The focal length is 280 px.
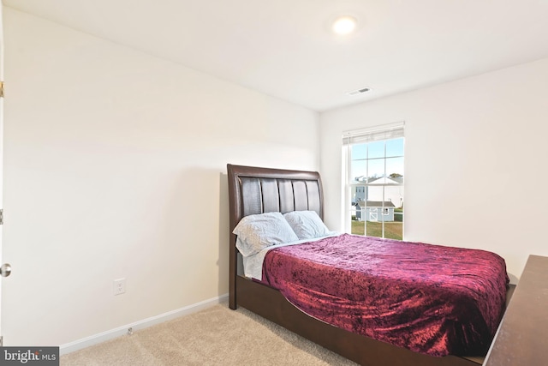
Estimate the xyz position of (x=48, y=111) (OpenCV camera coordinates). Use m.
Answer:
(-1.63, -0.51, 2.04)

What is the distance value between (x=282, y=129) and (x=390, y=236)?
201 centimetres

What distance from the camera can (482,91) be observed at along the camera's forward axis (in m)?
2.91

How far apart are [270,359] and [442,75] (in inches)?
122

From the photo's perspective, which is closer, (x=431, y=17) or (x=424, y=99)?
(x=431, y=17)

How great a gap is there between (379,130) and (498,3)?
1973 millimetres

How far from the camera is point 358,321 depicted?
1.87m

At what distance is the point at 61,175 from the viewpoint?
2084 mm

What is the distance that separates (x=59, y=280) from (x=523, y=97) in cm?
429

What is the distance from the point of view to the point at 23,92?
195 cm

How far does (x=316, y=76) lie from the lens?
9.93ft

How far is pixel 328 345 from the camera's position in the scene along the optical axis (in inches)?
81.3

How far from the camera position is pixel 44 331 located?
2002 millimetres

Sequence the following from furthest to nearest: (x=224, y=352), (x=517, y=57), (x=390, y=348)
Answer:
(x=517, y=57)
(x=224, y=352)
(x=390, y=348)

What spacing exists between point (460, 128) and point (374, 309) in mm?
2332

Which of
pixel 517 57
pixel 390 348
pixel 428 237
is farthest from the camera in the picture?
pixel 428 237

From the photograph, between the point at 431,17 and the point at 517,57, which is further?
the point at 517,57

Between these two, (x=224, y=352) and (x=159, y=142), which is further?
(x=159, y=142)

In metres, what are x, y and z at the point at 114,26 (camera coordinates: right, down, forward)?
(-1.21, -1.18, 2.13)

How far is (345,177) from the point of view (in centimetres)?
419

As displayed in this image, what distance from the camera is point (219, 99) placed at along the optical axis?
309cm

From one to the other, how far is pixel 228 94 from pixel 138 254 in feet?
6.18

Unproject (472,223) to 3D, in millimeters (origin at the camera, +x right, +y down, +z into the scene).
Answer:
(2085, 423, 2963)
